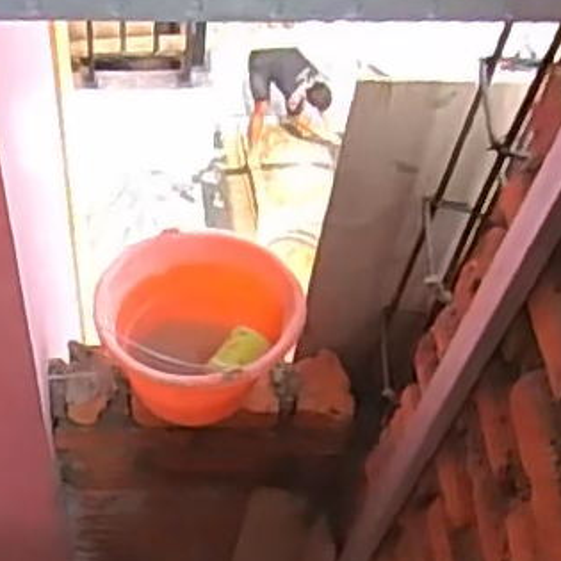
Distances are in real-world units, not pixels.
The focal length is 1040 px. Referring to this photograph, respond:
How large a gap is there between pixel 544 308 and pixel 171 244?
2.172 ft

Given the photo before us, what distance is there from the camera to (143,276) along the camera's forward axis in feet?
4.47

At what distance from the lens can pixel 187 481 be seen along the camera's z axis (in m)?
1.71

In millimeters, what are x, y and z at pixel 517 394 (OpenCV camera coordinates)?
(194, 95, 872)

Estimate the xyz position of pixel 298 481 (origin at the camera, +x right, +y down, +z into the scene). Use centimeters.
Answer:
(2.9, 32.0, 163.6)

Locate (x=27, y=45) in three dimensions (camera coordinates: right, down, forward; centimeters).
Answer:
(-52.9, -48.8, 219.4)

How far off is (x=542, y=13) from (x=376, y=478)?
760mm

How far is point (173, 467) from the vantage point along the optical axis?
5.379 feet

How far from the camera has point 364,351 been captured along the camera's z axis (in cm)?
146.3

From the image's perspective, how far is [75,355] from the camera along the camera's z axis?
4.725 ft

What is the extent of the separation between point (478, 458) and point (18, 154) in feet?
5.29

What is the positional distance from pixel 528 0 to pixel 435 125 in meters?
0.42

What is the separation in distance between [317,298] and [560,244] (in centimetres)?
63.4

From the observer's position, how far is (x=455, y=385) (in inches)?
38.59

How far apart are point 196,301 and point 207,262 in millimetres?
53

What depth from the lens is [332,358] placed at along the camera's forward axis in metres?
1.48

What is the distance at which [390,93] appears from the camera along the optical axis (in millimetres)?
1127

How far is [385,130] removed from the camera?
116.5 centimetres
